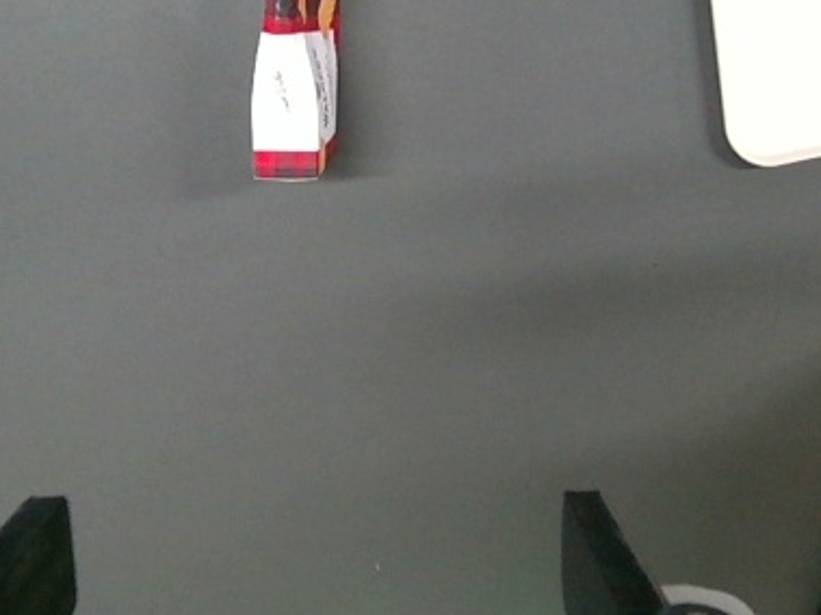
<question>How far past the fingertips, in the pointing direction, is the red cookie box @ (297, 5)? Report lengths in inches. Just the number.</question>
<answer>14.3</answer>
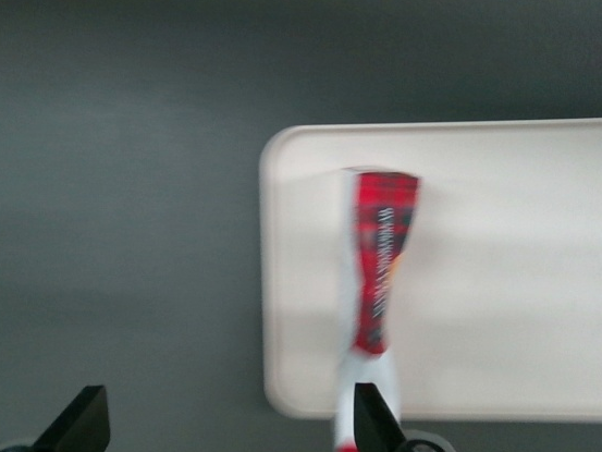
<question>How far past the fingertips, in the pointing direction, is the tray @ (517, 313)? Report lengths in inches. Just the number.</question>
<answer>8.0</answer>
